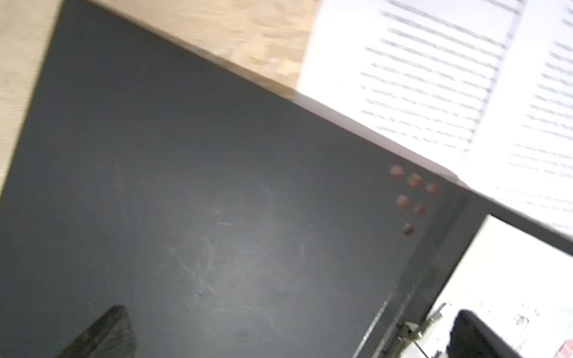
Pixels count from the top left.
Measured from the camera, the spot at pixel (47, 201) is 18.0 centimetres away.
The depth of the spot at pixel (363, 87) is 18.8 centimetres.
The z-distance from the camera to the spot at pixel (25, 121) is 16.4 centimetres.
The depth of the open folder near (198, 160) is 18.7 centimetres.
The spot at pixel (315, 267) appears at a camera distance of 22.7 centimetres.
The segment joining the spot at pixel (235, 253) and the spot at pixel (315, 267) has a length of 5.3 centimetres.
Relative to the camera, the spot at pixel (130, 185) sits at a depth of 18.5 centimetres.
